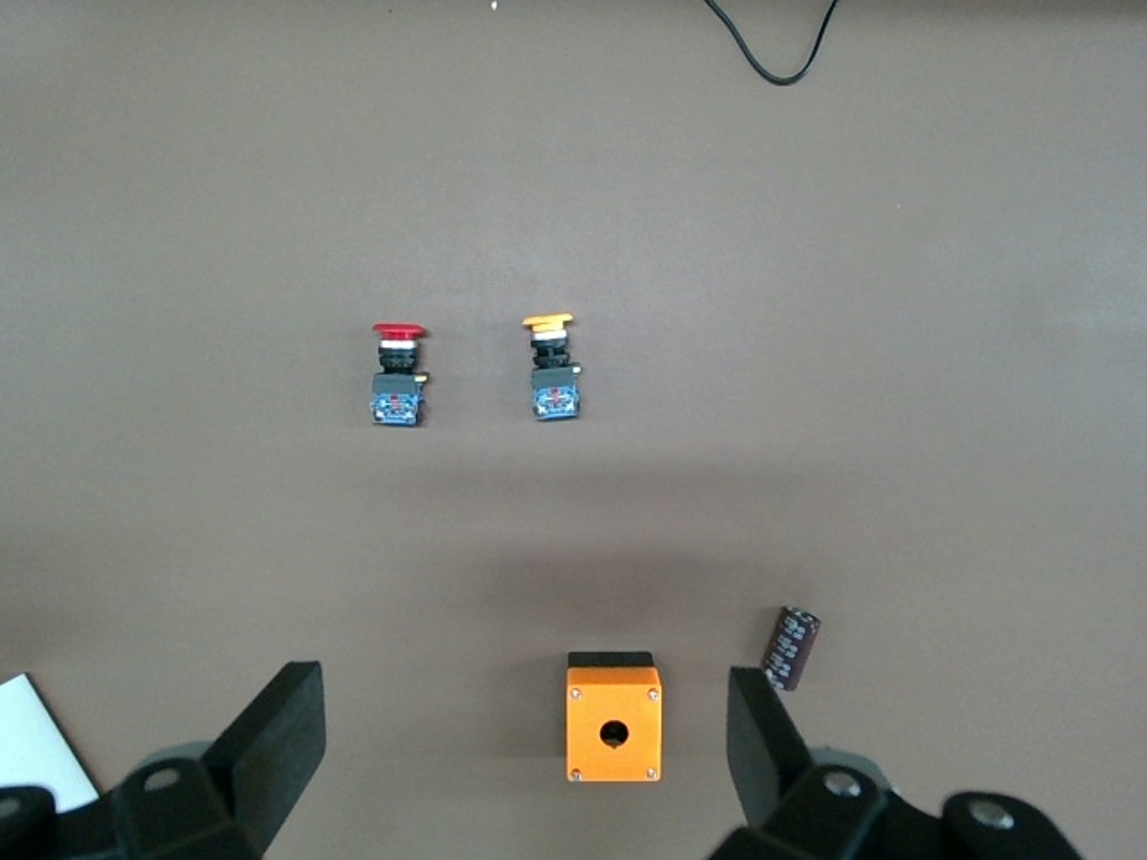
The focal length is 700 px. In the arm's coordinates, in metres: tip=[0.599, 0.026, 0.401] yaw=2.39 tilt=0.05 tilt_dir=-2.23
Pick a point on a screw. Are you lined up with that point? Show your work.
Screw: at (990, 814)
Spot straight below the gripper: (562, 473)
Offset right in the picture ~ 0.068 m
Offset up in the picture ~ 0.010 m, ignoring height (the point only appears below the landing spot because of the viewpoint)
Picture right, in the arm's axes = (cos(yaw), sin(yaw)) = (cos(2.39), sin(2.39)) = (-0.731, 0.683)
Picture up, in the arm's axes = (-sin(yaw), cos(yaw)) = (-0.683, -0.731)
Move = offset right * picture right + offset up * picture up = 0.068 * (-0.731, 0.683) + 0.010 * (-0.683, -0.731) = (-0.057, 0.039) m
Target = tip + move = (0.599, 0.026) + (-0.057, 0.039) = (0.542, 0.065) m
Length of the move = sqrt((-0.057)**2 + 0.039**2) = 0.069 m
Lined up (within 0.02 m)? 0.069 >= 0.02, so no
